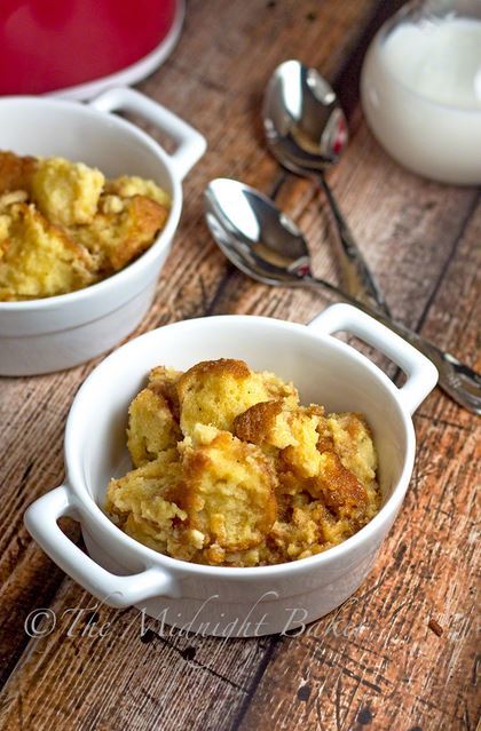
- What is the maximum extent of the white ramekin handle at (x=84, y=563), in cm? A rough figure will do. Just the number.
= 5
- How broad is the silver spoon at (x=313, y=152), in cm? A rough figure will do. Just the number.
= 3
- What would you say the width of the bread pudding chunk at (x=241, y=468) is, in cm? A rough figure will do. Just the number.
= 9
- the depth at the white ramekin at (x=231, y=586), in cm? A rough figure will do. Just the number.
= 52
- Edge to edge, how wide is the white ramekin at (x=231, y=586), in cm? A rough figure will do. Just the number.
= 12
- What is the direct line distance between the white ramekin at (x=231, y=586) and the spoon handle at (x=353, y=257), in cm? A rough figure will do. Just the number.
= 22
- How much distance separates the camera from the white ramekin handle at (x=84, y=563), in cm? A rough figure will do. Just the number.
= 52
